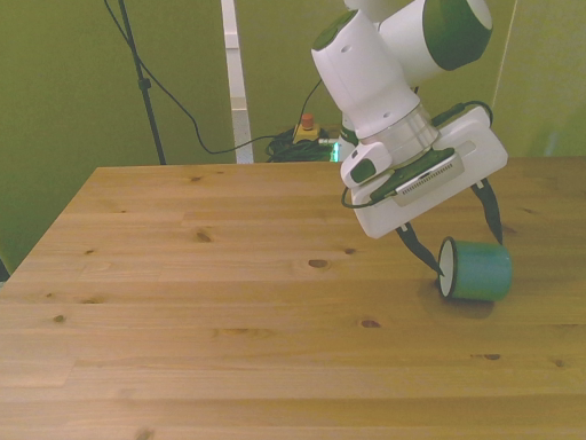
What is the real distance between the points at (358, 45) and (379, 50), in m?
0.025
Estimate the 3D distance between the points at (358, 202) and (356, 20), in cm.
21.2
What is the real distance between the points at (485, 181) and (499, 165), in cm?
2.6
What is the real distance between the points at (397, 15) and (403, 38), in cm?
3.4
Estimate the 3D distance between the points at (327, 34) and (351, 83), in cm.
5.9
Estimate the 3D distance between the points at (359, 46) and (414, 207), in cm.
21.0
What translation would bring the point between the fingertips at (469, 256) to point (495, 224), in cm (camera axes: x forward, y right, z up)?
-2.9, 2.1, 4.5
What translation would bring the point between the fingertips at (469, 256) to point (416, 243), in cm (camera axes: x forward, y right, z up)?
-1.3, -7.6, 1.8
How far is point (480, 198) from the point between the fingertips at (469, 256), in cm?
8.6
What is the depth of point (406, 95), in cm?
51.0
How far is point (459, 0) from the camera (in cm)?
48.6
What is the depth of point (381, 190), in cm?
56.2
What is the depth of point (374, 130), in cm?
51.4
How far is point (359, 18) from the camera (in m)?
0.492
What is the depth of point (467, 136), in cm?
53.1
